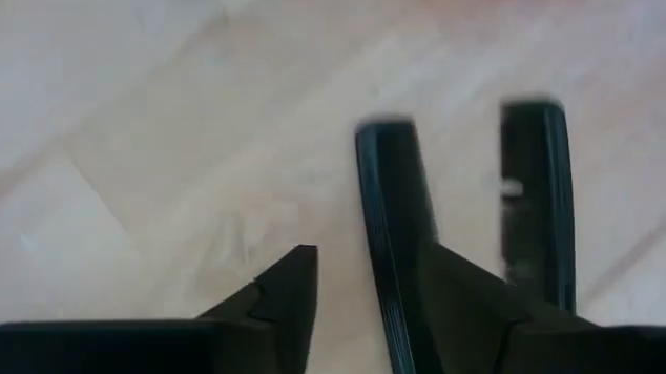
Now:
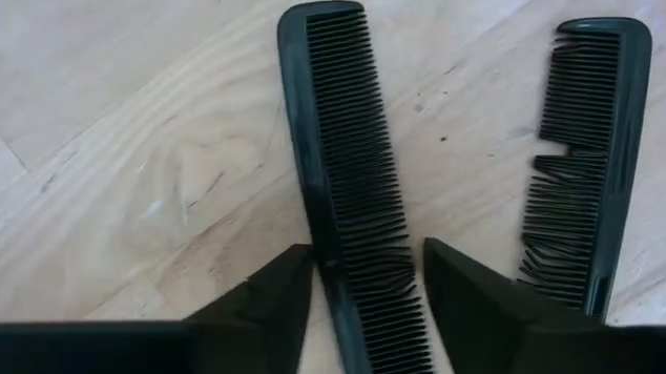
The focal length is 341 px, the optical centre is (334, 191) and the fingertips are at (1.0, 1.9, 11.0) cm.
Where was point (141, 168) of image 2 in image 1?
[217, 226]
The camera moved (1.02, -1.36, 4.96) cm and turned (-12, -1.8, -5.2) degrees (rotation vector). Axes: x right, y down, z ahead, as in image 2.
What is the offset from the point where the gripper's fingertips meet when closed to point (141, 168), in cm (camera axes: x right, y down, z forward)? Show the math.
In image 1: (217, 226)
Lens distortion: small
Without the rotation = (217, 226) rotated by (12, 1.8, 5.2) degrees = (229, 144)
Disparity in x = 229 - 141 = 88 px
Pixels from centre = 229 - 334 = -105 px
Depth = (focal length * move right - pixels from centre * move ahead) / disparity = (341 * 1.02 - (-105) * 4.96) / 88 = (347.82 - (-520.8)) / 88 = 868.62 / 88 = 9.9 cm
Right of the camera = (x - centre x) * depth / focal length = (141 - 334) * 9.9 / 341 = -5.6 cm
Down from the camera = (y - centre y) * depth / focal length = (168 - 191) * 9.9 / 341 = -0.7 cm
Offset = (right, down, depth) - fingertips = (-5.6, -0.7, 9.9) - (1.0, 1.9, 11.0) = (-6.6, -2.6, -1.1) cm
Between the fingers? no
